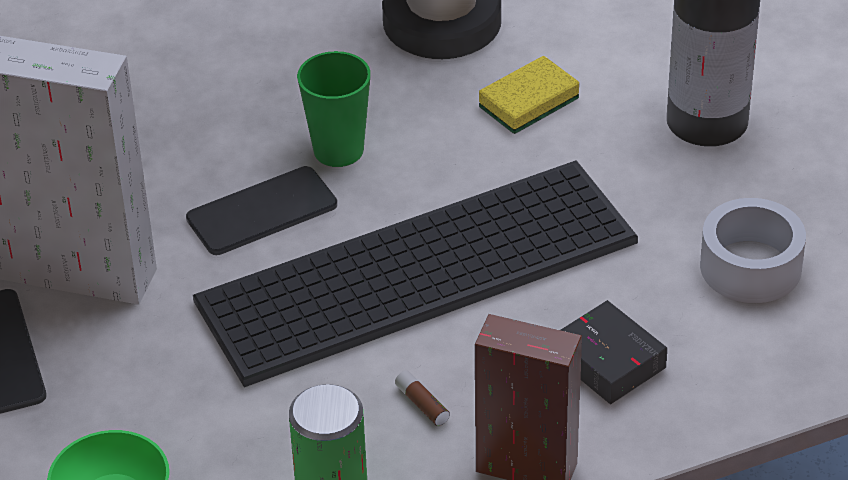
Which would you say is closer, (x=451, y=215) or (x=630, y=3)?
(x=451, y=215)

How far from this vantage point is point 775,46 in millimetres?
2621

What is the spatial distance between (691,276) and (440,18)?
0.449 meters

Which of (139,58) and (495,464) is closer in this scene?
(495,464)

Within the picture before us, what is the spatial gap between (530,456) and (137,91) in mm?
705

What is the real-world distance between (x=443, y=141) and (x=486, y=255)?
19.8 centimetres

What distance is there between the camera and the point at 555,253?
93.22 inches

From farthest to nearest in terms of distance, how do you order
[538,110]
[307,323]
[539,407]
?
[538,110] → [307,323] → [539,407]

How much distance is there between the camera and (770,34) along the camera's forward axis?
263.6 centimetres

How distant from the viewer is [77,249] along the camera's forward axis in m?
2.319

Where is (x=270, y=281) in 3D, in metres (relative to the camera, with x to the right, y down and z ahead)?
(-0.153, 0.041, 2.348)

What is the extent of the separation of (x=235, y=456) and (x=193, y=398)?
86mm

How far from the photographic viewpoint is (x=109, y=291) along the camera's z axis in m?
2.350

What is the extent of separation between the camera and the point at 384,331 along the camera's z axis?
230.7 centimetres

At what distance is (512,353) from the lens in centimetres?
205.7

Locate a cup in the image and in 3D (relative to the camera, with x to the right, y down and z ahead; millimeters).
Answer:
(335,105), at (-91, -138, 2420)

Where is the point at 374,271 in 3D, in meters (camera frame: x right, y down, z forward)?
(-0.049, 0.031, 2.355)

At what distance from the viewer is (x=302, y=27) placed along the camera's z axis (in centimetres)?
266.3

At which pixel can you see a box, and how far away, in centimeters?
(616, 352), 225.0 centimeters
